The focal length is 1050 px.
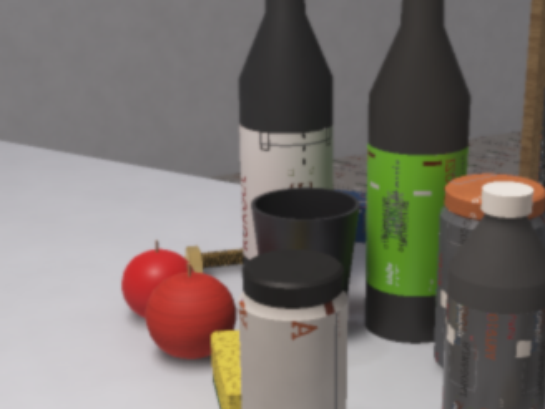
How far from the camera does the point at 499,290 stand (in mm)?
604

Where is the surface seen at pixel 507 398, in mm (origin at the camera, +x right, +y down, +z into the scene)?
(143, 118, 625)

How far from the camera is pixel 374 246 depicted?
79.6 centimetres

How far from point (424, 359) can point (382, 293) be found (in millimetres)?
62

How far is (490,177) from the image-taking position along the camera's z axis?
0.746 metres

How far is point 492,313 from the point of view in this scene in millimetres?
610

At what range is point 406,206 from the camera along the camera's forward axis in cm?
76.8

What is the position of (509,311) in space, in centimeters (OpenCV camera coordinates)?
(13.9, 6.3, 60.7)

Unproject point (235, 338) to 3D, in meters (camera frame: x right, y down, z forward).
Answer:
(-0.026, 0.093, 0.725)

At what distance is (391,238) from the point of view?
78.1cm

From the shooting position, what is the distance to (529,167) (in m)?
2.819

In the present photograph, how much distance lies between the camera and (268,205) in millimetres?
808

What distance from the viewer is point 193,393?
731 millimetres
